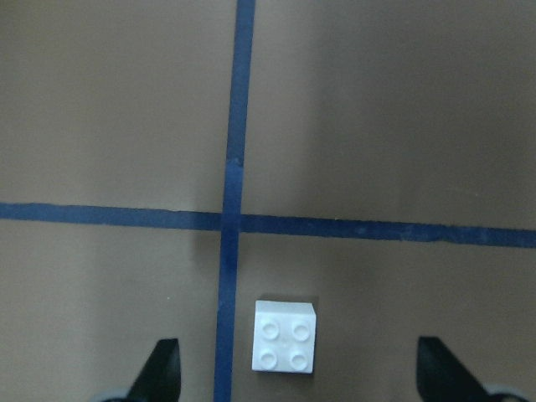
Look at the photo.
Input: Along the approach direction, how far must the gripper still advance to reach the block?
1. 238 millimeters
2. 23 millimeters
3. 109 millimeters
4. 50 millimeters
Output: 2
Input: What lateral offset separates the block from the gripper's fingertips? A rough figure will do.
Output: 5 millimeters left.
